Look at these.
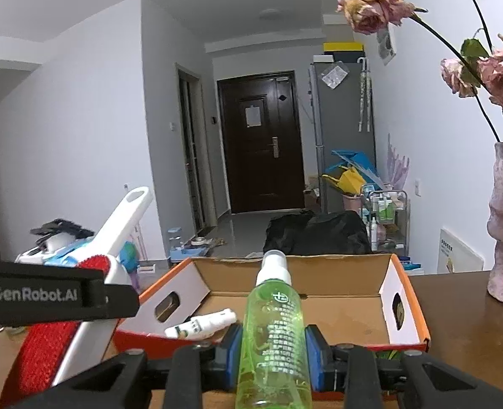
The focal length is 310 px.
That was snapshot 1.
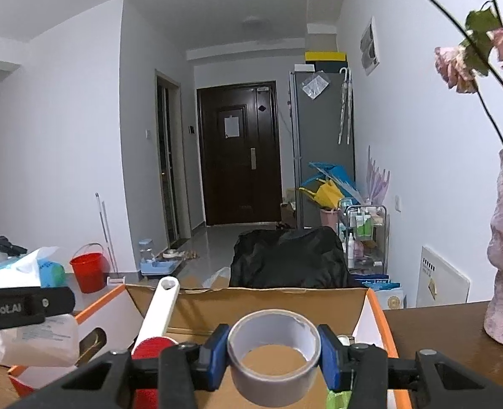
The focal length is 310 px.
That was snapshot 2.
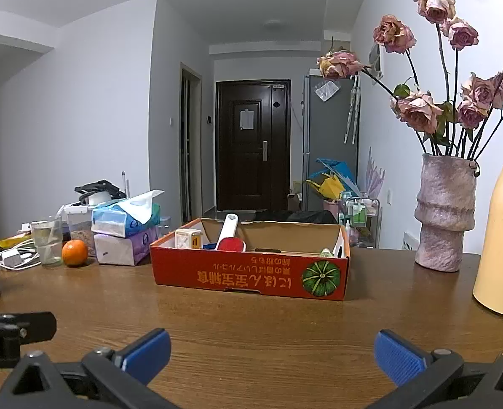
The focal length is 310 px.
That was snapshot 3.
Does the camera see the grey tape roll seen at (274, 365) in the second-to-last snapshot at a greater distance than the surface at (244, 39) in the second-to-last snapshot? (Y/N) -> N
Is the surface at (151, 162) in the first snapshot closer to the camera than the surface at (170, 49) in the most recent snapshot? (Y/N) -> Y
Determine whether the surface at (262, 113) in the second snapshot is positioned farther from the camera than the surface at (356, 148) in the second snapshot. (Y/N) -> Y
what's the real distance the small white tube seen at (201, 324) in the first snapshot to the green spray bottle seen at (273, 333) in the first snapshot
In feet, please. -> 0.9 ft
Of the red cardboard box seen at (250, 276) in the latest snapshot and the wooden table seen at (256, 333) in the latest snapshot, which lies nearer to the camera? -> the wooden table
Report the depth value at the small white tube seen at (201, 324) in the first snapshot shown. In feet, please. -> 1.2 ft
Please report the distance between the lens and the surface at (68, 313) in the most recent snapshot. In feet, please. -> 1.4 ft
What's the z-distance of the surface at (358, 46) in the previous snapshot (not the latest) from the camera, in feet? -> 7.1 ft
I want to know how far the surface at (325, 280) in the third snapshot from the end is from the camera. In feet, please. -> 1.5 ft
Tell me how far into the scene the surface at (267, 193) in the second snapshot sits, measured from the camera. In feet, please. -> 15.2 ft
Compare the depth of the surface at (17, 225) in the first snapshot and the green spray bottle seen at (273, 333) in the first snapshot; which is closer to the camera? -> the green spray bottle seen at (273, 333) in the first snapshot
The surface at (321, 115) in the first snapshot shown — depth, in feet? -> 9.2 ft
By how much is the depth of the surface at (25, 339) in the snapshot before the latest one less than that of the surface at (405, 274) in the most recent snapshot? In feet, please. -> 1.3 ft
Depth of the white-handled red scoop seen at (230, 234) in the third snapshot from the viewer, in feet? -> 2.1 ft
